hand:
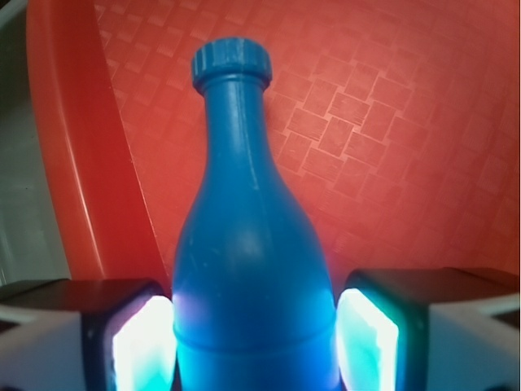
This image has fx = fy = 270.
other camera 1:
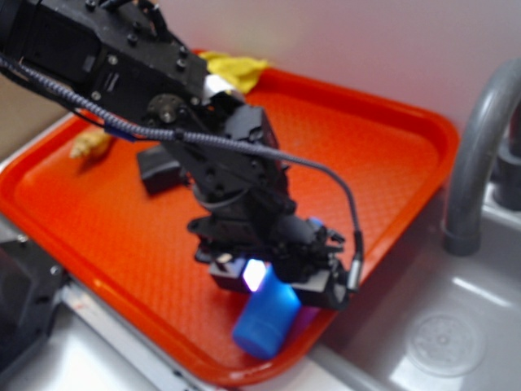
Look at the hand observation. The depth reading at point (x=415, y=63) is 9.9 cm.
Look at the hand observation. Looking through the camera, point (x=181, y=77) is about 11.1 cm away.
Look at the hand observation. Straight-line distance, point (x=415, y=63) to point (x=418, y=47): 0.7 cm.
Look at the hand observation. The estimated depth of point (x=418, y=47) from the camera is 9.9 cm.
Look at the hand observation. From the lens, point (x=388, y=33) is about 10.1 cm away.
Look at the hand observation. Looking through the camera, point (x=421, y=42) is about 9.9 cm away.
